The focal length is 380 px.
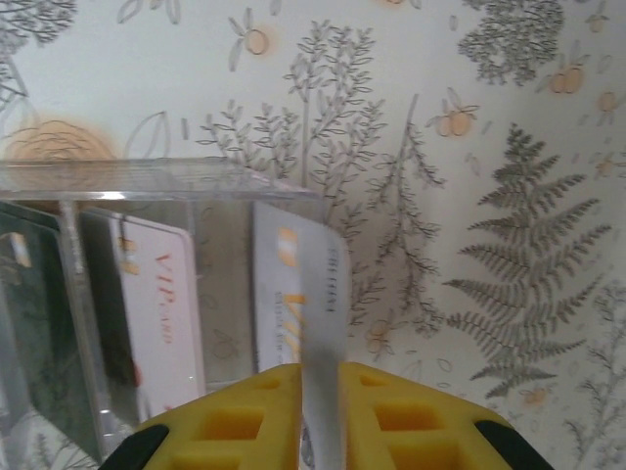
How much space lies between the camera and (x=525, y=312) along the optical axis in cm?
21.3

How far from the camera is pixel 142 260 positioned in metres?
0.115

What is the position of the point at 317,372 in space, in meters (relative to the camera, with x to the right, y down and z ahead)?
(0.000, 0.037, 0.104)

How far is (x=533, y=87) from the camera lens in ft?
0.571

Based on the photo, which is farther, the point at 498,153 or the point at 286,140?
the point at 498,153

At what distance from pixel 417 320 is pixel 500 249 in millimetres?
57

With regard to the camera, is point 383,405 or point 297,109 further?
point 297,109

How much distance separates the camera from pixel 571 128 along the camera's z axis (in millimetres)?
185

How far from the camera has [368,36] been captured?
15.2 cm

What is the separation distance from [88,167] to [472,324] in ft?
0.644

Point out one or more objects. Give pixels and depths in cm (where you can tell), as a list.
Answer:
- clear box (148, 176)
- grey credit card (298, 284)
- dark card (30, 323): 13.2 cm
- pinkish card (156, 305): 11.7 cm

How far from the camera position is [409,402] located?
0.232 ft

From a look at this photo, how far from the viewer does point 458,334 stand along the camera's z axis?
0.207 m

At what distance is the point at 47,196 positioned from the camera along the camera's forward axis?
0.104 meters

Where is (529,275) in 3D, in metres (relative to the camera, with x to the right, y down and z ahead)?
(0.116, 0.022, 0.206)

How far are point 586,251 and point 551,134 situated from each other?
0.073 m

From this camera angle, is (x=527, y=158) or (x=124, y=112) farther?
(x=527, y=158)

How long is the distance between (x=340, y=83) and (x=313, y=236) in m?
0.083
